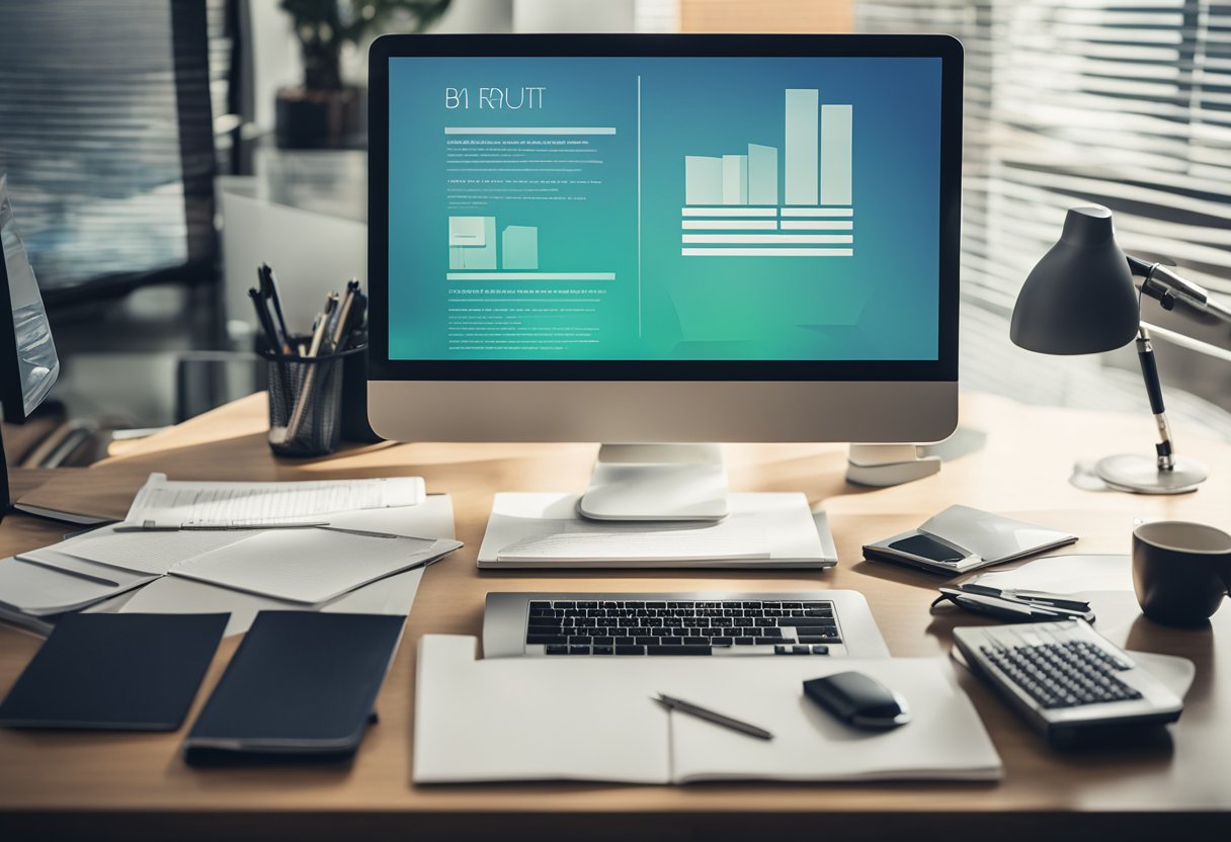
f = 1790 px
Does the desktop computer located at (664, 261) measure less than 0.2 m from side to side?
Nope.
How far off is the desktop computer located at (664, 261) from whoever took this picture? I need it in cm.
About 149.5 cm.
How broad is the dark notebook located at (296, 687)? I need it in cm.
About 10.8 cm.
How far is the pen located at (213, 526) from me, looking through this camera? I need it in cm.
About 150.6 cm.
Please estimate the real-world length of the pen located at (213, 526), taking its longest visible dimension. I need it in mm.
About 180 mm.
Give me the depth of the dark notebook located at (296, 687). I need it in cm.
About 119.2 cm.
